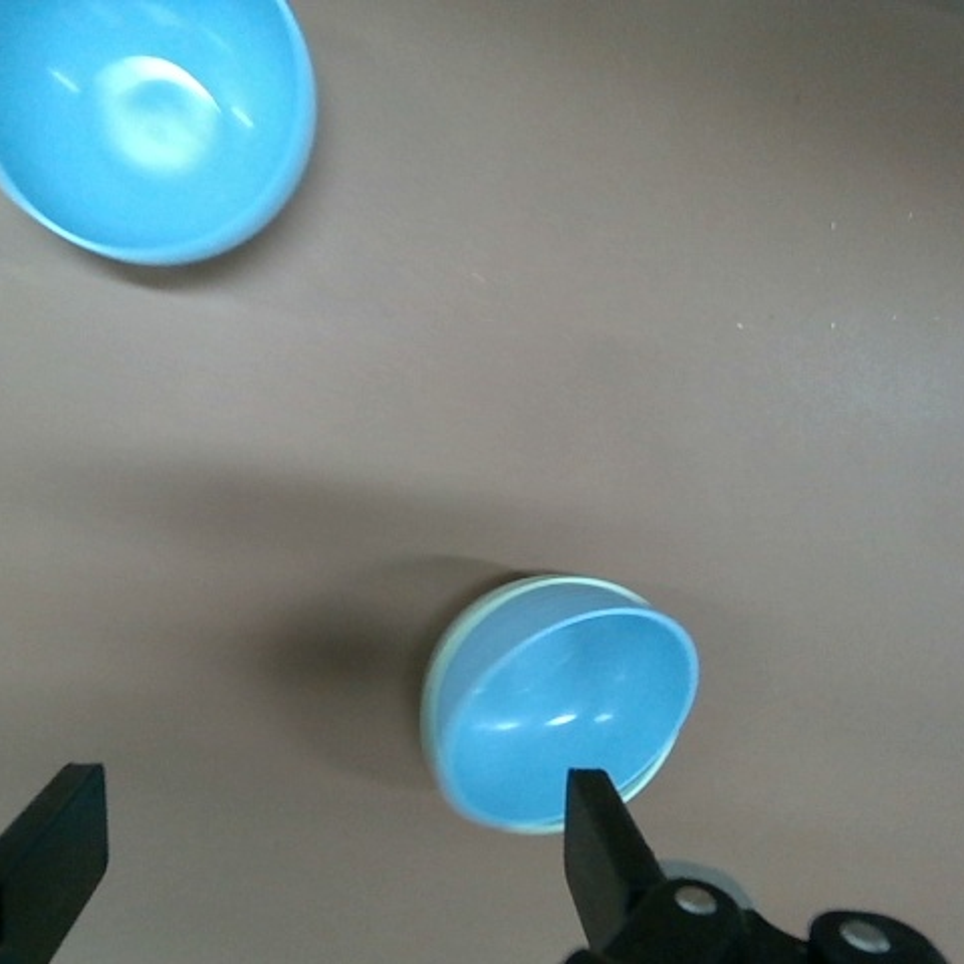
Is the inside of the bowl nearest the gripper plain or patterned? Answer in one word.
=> Plain
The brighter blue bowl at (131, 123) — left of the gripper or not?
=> Yes
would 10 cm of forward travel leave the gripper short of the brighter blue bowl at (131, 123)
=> Yes
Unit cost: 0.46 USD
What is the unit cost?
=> The unit cost is 0.46 USD.
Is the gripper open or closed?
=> The gripper is open.
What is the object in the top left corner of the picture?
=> A blue bowl
